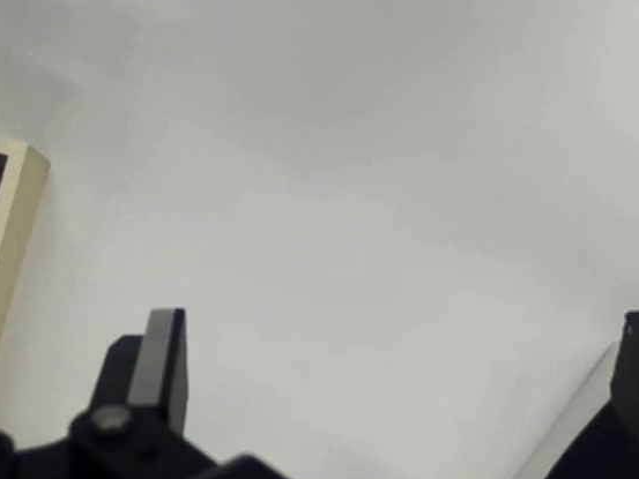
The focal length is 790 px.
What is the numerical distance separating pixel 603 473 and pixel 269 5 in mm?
156

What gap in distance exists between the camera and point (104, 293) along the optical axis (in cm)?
21.4

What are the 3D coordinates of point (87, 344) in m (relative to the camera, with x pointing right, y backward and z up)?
(-0.064, -0.212, -0.029)

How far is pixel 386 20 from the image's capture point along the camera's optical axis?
0.233 meters

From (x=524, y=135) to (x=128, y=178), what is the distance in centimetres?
11.3

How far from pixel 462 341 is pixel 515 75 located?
0.078 m

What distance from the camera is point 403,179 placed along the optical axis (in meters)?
0.228

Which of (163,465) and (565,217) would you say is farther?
(565,217)

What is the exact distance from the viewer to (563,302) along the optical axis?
229 mm

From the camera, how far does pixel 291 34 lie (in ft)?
0.751

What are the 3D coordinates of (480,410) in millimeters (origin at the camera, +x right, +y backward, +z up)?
(44, -223, -47)

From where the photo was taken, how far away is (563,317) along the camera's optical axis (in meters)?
0.229

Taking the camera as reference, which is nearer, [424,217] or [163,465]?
[163,465]

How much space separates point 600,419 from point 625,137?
3.20 inches

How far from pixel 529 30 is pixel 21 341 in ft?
0.558

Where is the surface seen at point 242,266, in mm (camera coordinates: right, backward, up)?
(-22, -219, -7)

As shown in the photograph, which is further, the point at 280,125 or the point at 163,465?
the point at 280,125

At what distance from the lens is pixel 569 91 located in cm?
23.7

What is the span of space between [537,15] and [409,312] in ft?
0.312

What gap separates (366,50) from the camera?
231 millimetres

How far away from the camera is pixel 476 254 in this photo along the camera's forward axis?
0.228 meters
